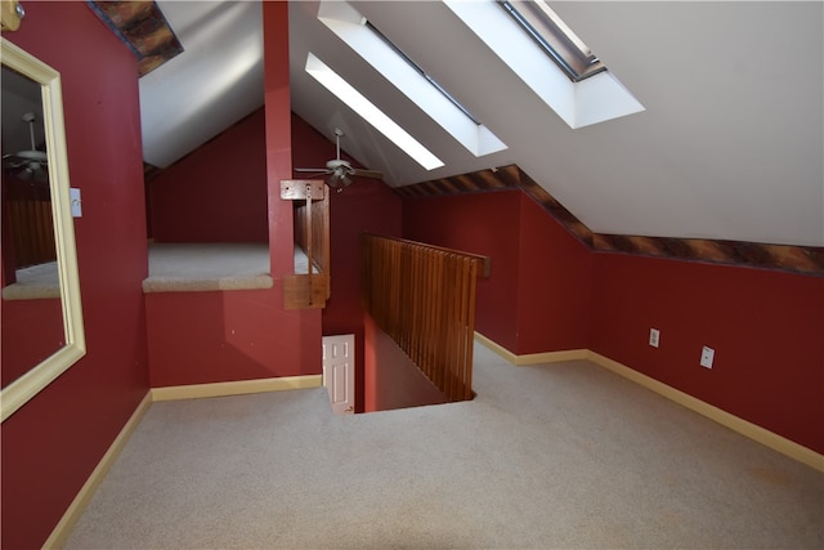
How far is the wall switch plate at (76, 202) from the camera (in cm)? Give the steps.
Edges: (74, 187), (77, 218)
Physical size ≈ 12.7 cm
Apparent size = √((77 - 74)² + (218 - 187)²) = 31 px
Focal length ≈ 450 px
Depth = focal length × physical size / apparent size = 450 × 12.7 / 31 = 184.4 cm
